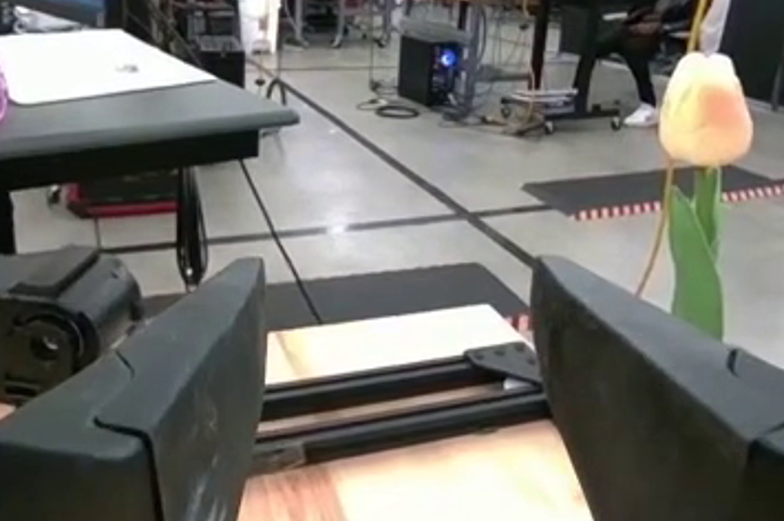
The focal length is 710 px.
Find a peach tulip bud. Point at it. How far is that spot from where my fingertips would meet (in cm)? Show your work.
Where the fingertips would meet: pixel (402, 290), depth ≈ 10.9 cm
Peach tulip bud: pixel (705, 118), depth ≈ 26.7 cm
Forward = object depth − fingertip depth = 26.7 − 10.9 = 15.8 cm
Right of the fingertips ≈ 13.0 cm
Down from the fingertips ≈ -3.8 cm
Straight-line distance = √(forward² + right² + down²) = √(15.8² + 13.0² + (-3.8)²) = 20.8 cm
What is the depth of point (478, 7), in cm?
503.6
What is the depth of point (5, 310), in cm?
41.6
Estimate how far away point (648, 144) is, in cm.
446.8
